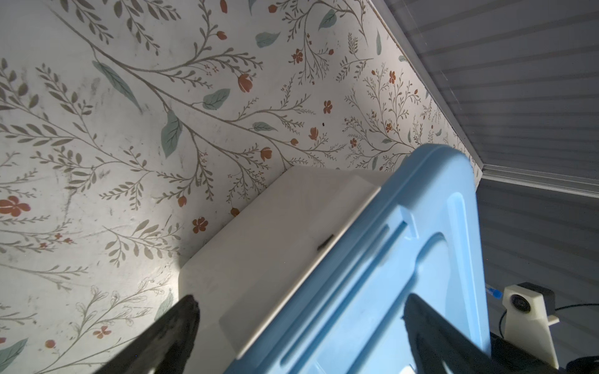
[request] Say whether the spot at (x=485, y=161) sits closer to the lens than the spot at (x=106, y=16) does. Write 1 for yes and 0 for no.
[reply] 0
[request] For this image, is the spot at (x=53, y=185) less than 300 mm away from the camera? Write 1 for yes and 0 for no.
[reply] 1
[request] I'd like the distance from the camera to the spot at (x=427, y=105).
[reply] The camera is 426 mm from the spot at (x=427, y=105).
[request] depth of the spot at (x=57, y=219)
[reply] 166 mm or so.
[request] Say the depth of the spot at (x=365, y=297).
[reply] Looks like 109 mm.
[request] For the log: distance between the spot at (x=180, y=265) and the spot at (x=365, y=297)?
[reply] About 203 mm, straight-line.
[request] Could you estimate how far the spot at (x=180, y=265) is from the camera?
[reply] I'd estimate 227 mm.
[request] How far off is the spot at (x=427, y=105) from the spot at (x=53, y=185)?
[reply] Best guess: 542 mm.
